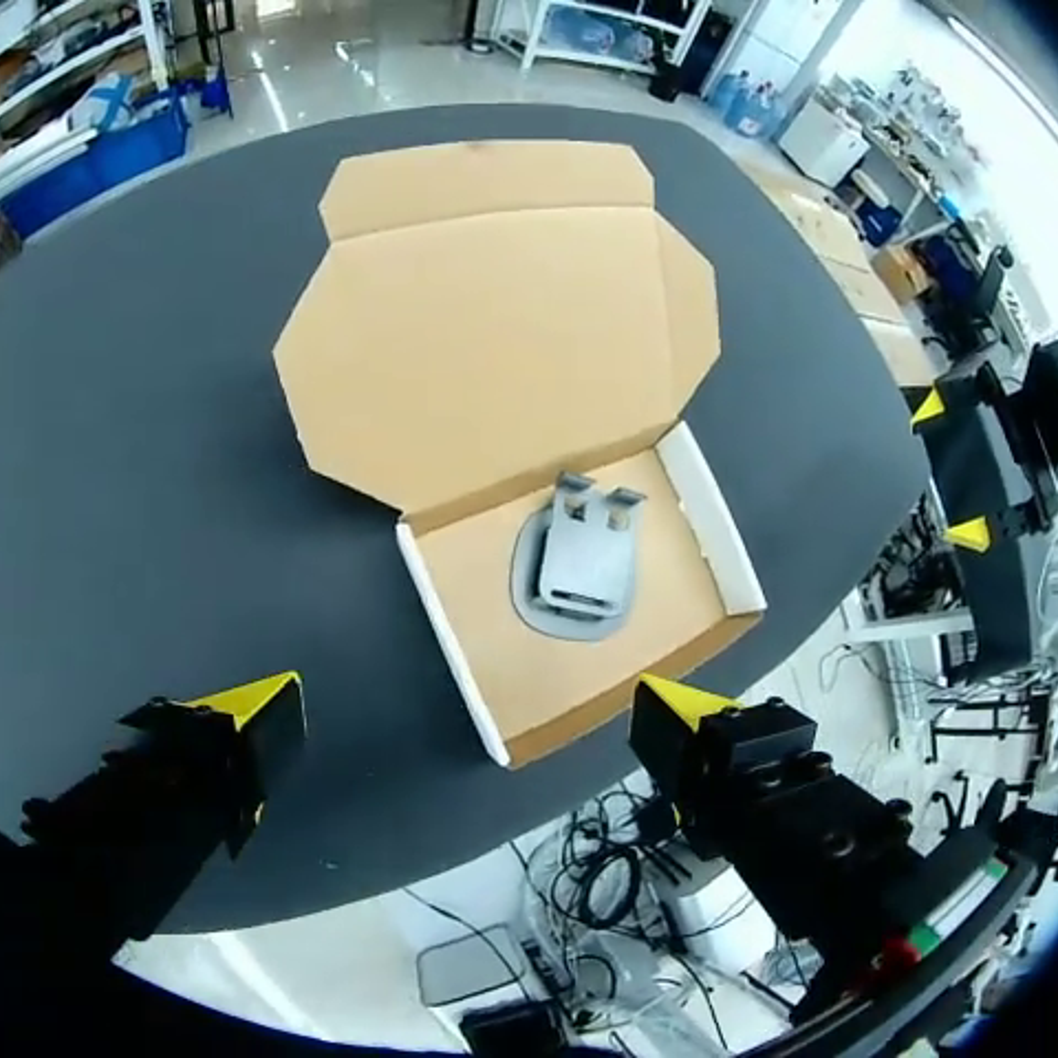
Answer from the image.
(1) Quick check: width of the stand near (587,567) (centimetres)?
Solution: About 7.5 cm across.
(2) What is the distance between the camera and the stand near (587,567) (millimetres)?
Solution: Roughly 262 mm from the viewpoint.
